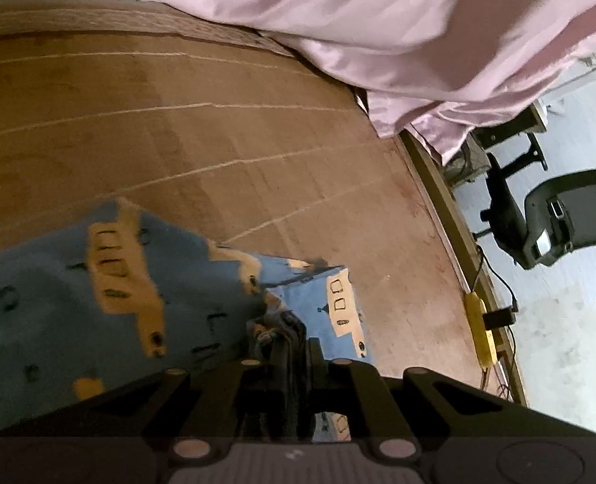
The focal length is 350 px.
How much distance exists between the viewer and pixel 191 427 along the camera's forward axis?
6.3 centimetres

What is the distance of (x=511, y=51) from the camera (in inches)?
16.16

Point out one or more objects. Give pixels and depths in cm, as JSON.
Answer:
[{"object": "pants", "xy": [79, 303], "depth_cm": 15.6}, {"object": "black office chair", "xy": [575, 214], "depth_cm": 112.3}, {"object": "yellow power strip", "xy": [480, 327], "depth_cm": 65.5}]

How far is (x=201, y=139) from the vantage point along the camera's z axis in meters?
0.286

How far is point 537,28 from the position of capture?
36.3 cm

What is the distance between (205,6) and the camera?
32.9cm

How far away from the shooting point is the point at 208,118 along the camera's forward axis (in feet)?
0.990

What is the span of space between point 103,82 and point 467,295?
74.4 centimetres

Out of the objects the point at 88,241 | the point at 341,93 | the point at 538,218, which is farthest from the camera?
the point at 538,218

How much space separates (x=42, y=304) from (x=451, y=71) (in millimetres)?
580

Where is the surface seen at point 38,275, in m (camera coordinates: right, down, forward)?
(-0.131, 0.015, 0.142)

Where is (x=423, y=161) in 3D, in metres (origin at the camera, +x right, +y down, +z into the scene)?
(0.276, -0.179, 0.732)

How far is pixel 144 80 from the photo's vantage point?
25.7cm

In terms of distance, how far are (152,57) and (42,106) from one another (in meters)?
0.126

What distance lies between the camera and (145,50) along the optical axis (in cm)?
26.7

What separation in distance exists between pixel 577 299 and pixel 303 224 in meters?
2.377

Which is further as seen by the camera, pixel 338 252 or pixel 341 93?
pixel 341 93

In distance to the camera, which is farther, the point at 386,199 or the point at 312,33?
the point at 386,199
